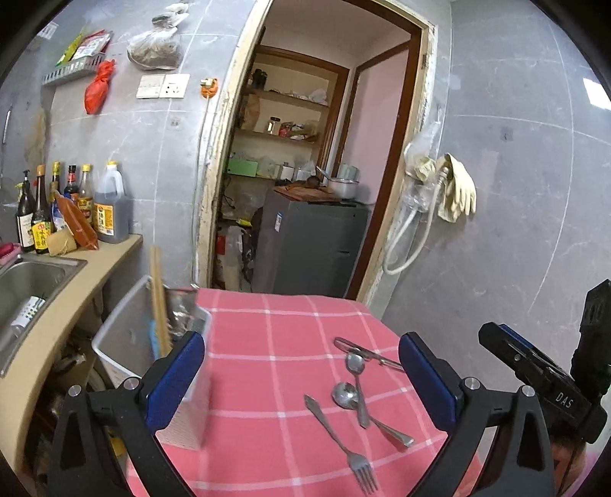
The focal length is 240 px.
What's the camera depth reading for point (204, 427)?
8.6 inches
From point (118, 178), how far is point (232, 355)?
23.9 inches
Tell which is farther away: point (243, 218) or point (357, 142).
point (243, 218)
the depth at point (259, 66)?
57.1 inches
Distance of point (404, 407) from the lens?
11.4 inches
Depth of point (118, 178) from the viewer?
19.6 inches
